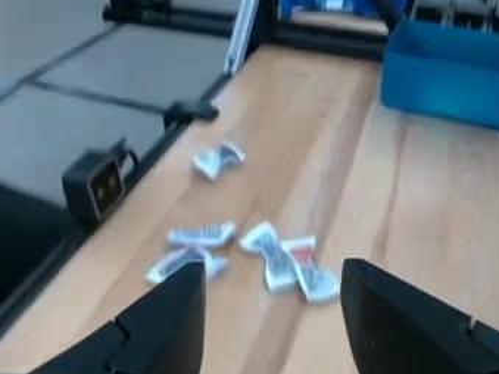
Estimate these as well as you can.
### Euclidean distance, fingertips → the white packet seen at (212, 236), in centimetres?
I'd put it at 28.4 centimetres.

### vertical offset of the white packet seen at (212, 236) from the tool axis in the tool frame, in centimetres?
It's 11.4 centimetres down.

